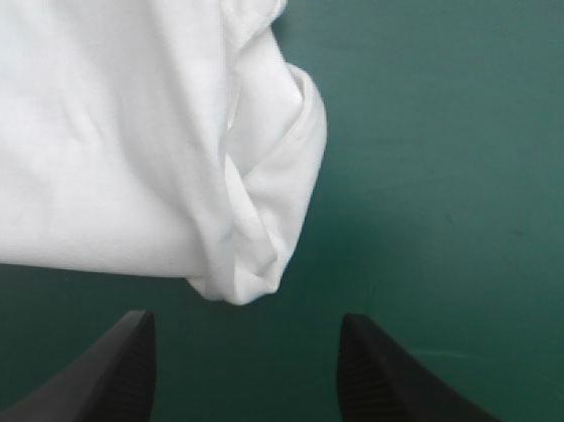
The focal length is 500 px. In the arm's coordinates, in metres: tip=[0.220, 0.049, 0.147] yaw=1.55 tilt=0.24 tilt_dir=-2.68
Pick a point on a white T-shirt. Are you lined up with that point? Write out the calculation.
White T-shirt: at (112, 136)
Where the gripper would land: (262, 283)
Error right in the image ≈ -0.057 m
Error up in the image ≈ 0.052 m
Image right, in the arm's axes = (cos(yaw), sin(yaw)) = (cos(1.55), sin(1.55)) = (0.021, 1.000)
Image up, in the arm's axes = (-sin(yaw), cos(yaw)) = (-1.000, 0.021)
Move = error right × image right + error up × image up = -0.057 × (0.021, 1.000) + 0.052 × (-1.000, 0.021) = (-0.053, -0.056) m
New position = tip + move = (0.220, 0.049) + (-0.053, -0.056) = (0.167, -0.007) m
Distance to move = √((-0.053)² + (-0.056)²) = 0.077 m
Lined up (within 0.02 m)? 0.077 ≥ 0.02, so no
